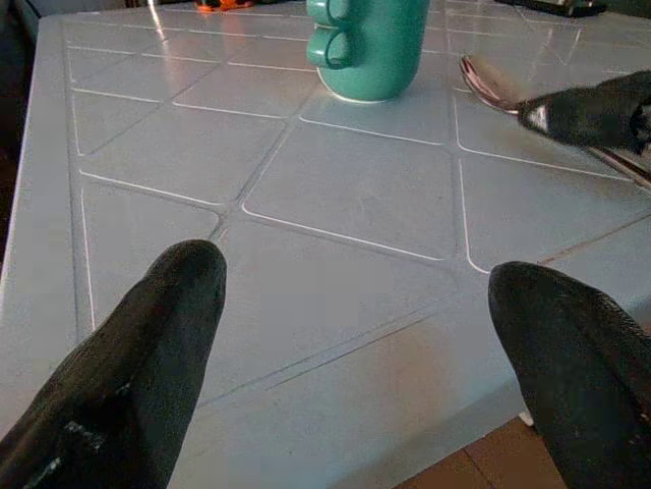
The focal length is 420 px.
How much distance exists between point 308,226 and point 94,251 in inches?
3.71

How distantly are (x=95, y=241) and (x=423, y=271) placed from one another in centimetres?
14.5

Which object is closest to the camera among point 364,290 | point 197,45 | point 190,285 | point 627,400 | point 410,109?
point 627,400

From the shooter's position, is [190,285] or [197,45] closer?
[190,285]

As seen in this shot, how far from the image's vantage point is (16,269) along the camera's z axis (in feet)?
0.564

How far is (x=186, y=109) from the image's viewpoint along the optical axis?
0.311 metres

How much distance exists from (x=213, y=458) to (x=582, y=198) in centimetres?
20.6

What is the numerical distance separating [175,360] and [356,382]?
0.072 meters

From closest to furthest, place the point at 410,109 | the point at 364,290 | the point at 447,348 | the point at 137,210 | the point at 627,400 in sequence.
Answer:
the point at 627,400 → the point at 447,348 → the point at 364,290 → the point at 137,210 → the point at 410,109

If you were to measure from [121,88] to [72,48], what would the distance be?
199mm

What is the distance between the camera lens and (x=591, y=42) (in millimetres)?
470

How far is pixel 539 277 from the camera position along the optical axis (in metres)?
0.087

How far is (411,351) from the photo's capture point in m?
0.138

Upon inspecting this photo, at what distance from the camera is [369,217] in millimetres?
197

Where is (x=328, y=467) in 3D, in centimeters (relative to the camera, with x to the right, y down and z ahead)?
(0.0, 5.9, 10.9)

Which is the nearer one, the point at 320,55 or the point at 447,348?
the point at 447,348

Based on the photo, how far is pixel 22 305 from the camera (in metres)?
0.155

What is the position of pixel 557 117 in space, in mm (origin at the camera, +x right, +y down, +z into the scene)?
(123, -67, 220)

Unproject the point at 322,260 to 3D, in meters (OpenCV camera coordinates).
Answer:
(-0.002, 0.007, 0.174)

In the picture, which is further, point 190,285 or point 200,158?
point 200,158

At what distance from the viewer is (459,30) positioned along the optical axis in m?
0.510

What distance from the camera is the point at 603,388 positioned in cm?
6.3

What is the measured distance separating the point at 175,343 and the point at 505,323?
0.231 feet
